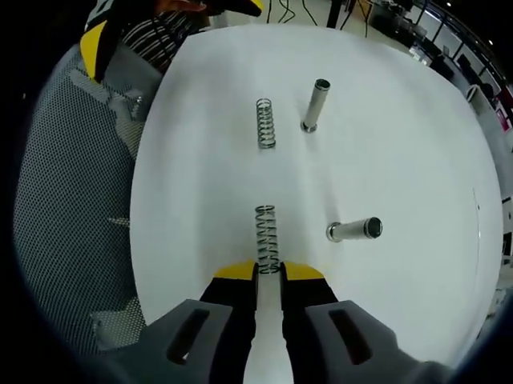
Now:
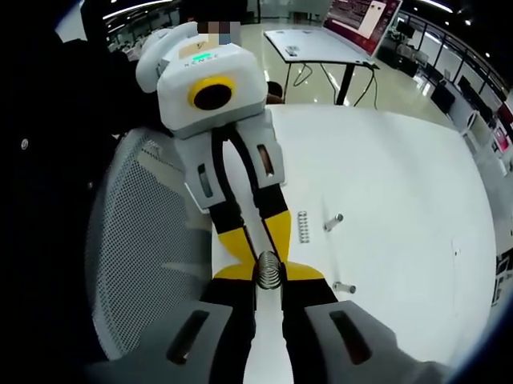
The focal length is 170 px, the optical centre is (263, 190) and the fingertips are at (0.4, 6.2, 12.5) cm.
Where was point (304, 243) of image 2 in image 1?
[267, 146]
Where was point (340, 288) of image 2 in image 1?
[341, 232]
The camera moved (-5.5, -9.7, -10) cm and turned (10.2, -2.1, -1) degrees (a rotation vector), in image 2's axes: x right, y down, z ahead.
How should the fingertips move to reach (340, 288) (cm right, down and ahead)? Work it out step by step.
In image 1: (341, 232)
Lens distortion: too large to triangulate
Depth by eye ≈ 20.2 cm
Right of the camera ≈ 11.3 cm
Down from the camera ≈ 14.5 cm
From the fingertips = (right, down, depth) − fingertips = (11.3, 14.5, 20.2) − (0.4, 6.2, 12.5) = (10.9, 8.3, 7.7) cm
Would the fingertips close on that exact spot? no
